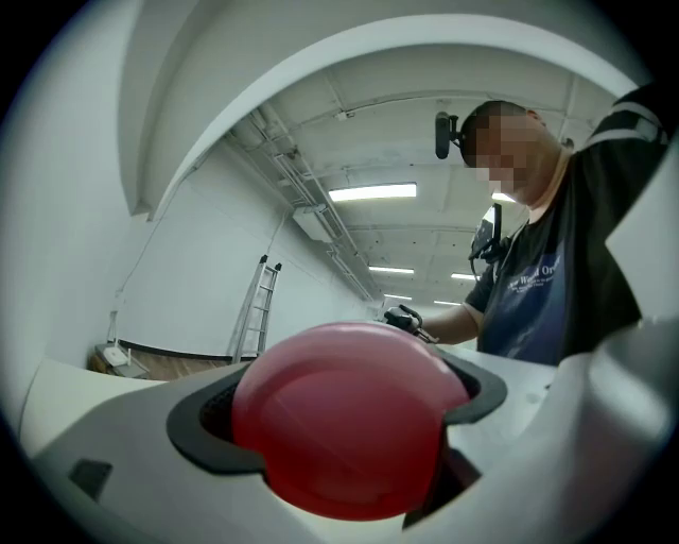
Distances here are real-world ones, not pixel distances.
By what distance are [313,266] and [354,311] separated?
10.226ft

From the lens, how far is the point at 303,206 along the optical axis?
120.02 inches

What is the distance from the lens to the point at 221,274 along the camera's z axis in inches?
81.54

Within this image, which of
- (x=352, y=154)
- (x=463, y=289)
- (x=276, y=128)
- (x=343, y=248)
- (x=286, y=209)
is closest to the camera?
(x=276, y=128)

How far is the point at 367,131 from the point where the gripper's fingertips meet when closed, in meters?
2.38

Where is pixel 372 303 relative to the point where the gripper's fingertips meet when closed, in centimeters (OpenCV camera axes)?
(124.5, 121.5, 635.2)

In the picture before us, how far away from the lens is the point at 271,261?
2.91 metres

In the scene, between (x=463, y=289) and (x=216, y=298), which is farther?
(x=463, y=289)

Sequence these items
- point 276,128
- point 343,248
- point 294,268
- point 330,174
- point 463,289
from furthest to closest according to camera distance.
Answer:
point 463,289, point 343,248, point 294,268, point 330,174, point 276,128

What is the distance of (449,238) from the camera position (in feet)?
10.80

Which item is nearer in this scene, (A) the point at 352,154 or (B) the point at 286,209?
(A) the point at 352,154

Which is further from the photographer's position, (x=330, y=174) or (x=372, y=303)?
(x=372, y=303)

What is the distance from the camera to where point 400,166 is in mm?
2017

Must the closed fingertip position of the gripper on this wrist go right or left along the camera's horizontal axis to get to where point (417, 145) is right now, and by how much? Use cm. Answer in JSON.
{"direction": "right", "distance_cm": 94.2}

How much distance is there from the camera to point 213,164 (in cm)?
165.8

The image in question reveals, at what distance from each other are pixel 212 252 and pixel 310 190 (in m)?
1.99

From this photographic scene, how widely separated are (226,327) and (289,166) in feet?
8.96

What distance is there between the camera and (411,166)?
1.97 metres

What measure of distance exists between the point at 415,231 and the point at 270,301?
340.7cm

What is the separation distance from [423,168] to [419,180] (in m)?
0.23

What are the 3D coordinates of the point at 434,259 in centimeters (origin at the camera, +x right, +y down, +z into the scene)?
(267.1, -36.9, 429.2)

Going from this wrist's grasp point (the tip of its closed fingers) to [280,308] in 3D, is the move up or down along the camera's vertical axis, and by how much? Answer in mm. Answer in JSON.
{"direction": "down", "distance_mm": 700}

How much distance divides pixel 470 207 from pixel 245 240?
3914mm

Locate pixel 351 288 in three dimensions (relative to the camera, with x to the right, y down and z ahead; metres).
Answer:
(0.372, 0.640, 6.375)

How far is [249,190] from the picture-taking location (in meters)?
2.30

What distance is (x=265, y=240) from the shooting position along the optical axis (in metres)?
2.75

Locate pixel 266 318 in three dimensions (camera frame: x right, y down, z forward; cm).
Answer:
(-135.4, 82.1, 267.2)
